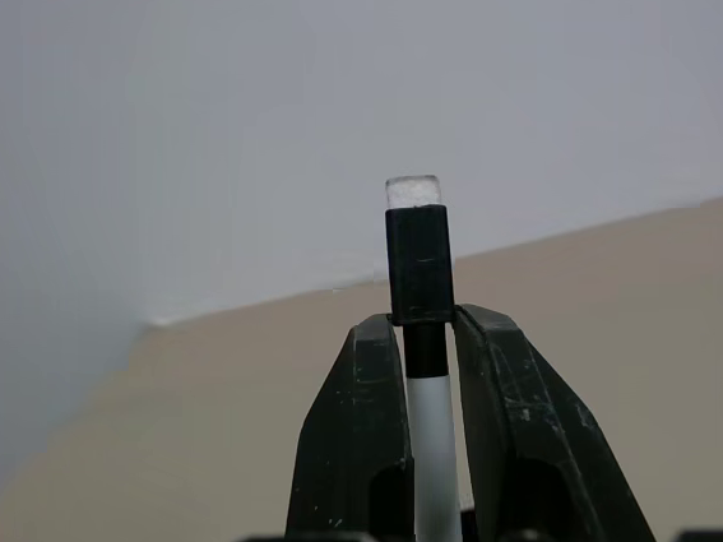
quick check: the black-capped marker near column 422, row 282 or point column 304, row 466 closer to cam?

The closer one is point column 304, row 466.

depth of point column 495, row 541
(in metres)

Approximately 0.067 metres.

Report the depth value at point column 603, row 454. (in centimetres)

6.2 centimetres, roughly.

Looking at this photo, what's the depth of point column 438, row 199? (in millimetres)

Estimated at 105 millimetres.

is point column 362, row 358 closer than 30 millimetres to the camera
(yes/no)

no

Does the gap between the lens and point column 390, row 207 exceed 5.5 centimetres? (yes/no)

yes

